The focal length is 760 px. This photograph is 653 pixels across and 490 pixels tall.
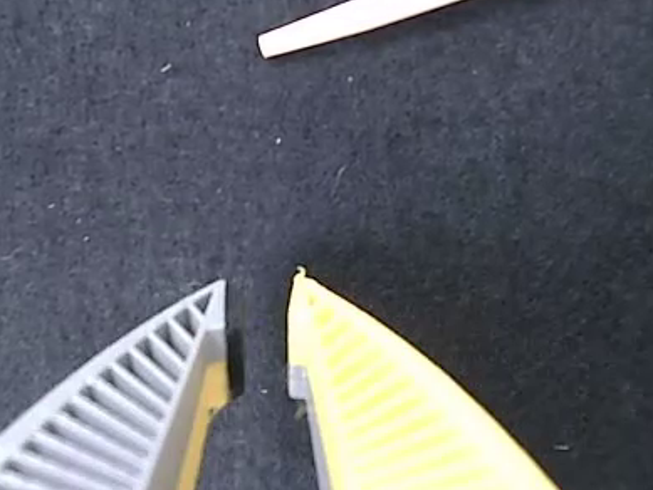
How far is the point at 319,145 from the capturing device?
13.2 cm

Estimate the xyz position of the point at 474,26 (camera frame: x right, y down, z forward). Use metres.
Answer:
(0.025, -0.037, 0.128)

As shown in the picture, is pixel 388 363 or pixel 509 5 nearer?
pixel 388 363

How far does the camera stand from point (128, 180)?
13.7 centimetres

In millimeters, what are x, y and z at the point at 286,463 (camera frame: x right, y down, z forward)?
(-7, 38, 136)

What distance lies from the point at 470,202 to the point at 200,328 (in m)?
0.050

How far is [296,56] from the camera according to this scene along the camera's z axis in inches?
5.20

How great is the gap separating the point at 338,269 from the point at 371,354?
28 mm

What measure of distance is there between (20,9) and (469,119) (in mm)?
86

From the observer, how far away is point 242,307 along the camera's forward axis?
0.445 feet

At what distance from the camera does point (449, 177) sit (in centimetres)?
13.0

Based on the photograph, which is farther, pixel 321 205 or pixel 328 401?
pixel 321 205

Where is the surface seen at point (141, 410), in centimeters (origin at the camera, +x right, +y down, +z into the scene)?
(-2.3, 2.1, 9.6)

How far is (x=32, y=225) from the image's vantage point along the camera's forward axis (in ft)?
0.461

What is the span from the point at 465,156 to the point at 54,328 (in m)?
0.081

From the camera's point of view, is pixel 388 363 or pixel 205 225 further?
pixel 205 225

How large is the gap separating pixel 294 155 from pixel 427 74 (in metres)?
0.027

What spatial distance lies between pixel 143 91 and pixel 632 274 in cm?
8.9

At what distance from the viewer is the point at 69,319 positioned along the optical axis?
140 millimetres

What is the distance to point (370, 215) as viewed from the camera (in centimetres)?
13.2

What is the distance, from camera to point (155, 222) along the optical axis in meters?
0.137
